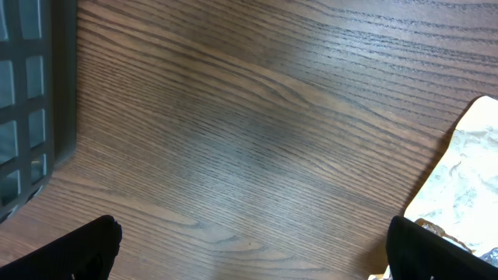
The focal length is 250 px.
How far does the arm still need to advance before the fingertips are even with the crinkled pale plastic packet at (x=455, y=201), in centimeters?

8 centimeters

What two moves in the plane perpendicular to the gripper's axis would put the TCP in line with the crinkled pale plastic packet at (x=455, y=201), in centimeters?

16 centimeters to the right, then 5 centimeters down

